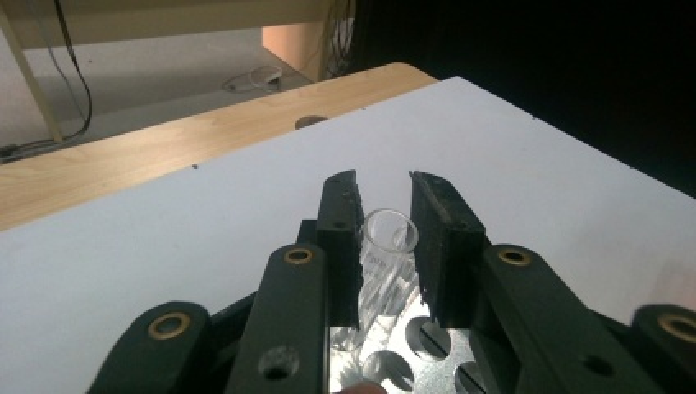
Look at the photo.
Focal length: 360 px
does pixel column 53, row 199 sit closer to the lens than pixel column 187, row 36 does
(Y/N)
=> Y
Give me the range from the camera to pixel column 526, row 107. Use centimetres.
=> Around 107.7 centimeters
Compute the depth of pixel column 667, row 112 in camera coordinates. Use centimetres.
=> Around 82.6 centimeters
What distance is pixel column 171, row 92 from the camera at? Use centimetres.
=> Around 163.8 centimeters
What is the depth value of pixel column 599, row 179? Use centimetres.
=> Around 37.9 centimeters
